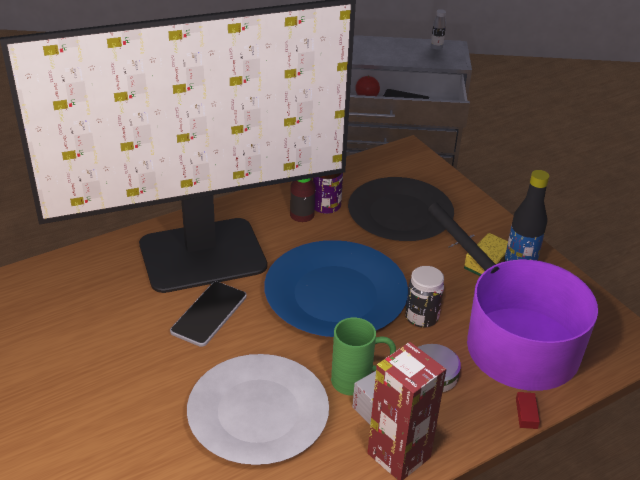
- Give me the depth of the bottle at pixel (302, 200). Tell me briefly.
- 5.8 ft.
- Work out how far the jar at pixel (424, 296) is from the camera's viewpoint. Answer in a sentence.
- It's 5.0 ft away.
- If I'm looking through this camera, how far away is the spot at pixel (568, 437)? Answer in a sentence.
- It's 8.0 ft away.
- I need to know which of the spot at pixel (547, 85) and the spot at pixel (239, 169) is farther from the camera. Answer in a sentence.
- That would be the spot at pixel (547, 85).
- From this vantage point, how far off is the plate at pixel (335, 286)? Answer in a sentence.
- I'd estimate 5.4 ft.
- What's the z-distance of the spot at pixel (346, 90) from the camera? Tell me briefly.
- Looks like 5.1 ft.
- Quick sanity check: the spot at pixel (545, 255) more than 9 ft out from the camera?
- nope
- The plate at pixel (335, 286) from the jar at pixel (424, 296), distance? Answer in a sentence.
- They're about 0.6 ft apart.
